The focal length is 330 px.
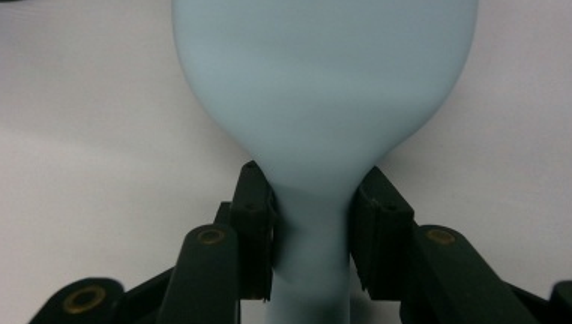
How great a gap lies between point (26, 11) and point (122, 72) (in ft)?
0.134

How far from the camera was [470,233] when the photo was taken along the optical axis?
105 mm

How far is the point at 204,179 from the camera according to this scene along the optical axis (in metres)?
0.110

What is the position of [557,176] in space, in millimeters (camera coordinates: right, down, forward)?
(85, 4, 103)

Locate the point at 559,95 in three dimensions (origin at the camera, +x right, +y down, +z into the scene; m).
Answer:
(0.084, -0.021, 0.102)

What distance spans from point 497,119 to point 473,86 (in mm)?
13

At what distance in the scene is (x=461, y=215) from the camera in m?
0.105

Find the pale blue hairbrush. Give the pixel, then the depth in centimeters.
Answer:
[323, 98], 6.2 centimeters

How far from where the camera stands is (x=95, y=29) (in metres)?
0.110

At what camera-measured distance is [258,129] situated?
0.066 meters

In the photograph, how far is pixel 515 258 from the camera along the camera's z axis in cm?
10.4

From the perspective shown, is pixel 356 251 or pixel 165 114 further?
pixel 165 114

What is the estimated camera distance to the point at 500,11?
0.102 meters

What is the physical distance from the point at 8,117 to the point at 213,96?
0.097m

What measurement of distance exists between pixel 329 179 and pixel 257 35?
0.032 meters

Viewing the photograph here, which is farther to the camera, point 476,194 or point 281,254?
point 476,194

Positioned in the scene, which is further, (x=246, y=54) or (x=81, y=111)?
(x=81, y=111)

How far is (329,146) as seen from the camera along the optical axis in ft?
0.216
